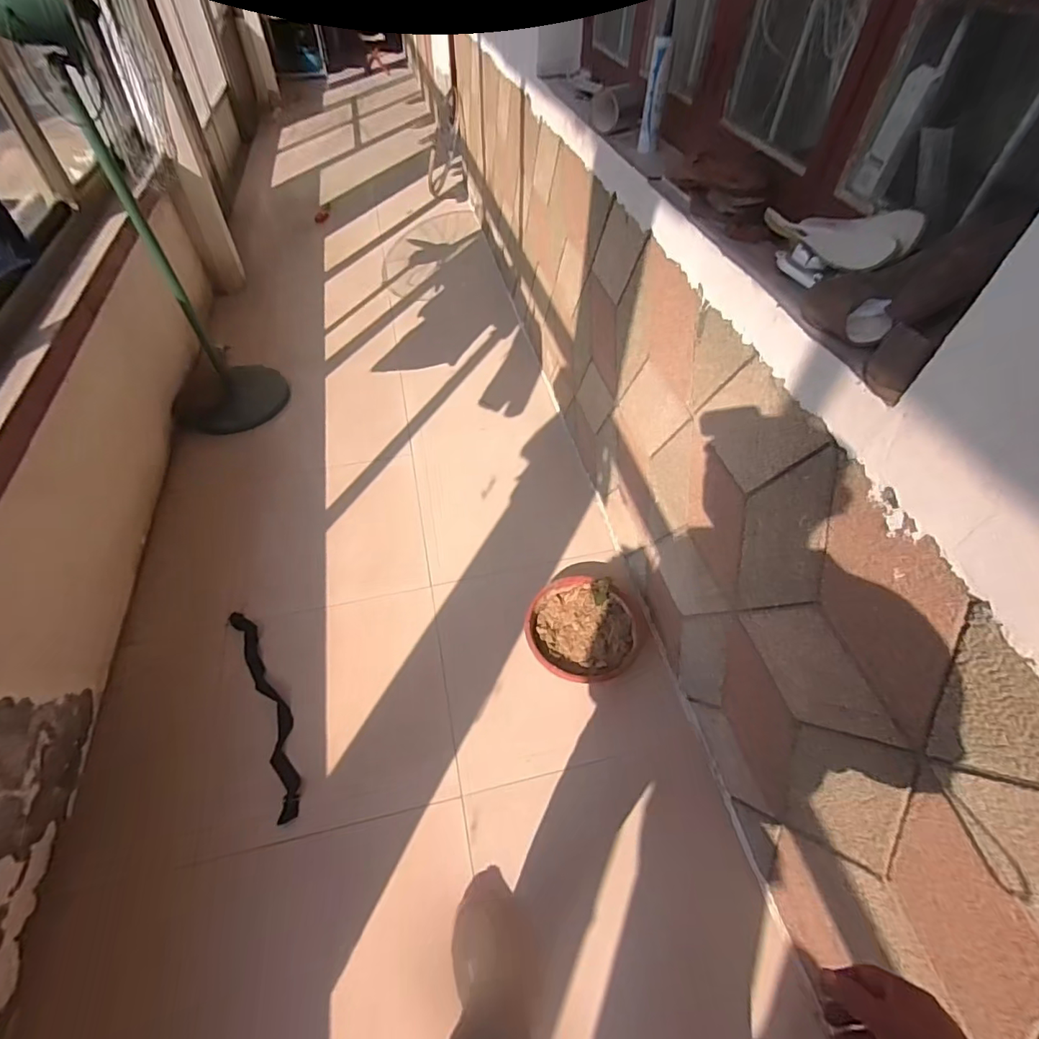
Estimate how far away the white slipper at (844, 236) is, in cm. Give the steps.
Edge pixels: (766, 224), (925, 224)
Physical size parallel to the image plane ≈ 24.6 cm
Apparent size = 925 − 766 = 159 px
Focal length ≈ 520 px
Distance from the camera = focal length × physical size ÷ apparent size = 520 × 24.6 ÷ 159 = 80.5 cm
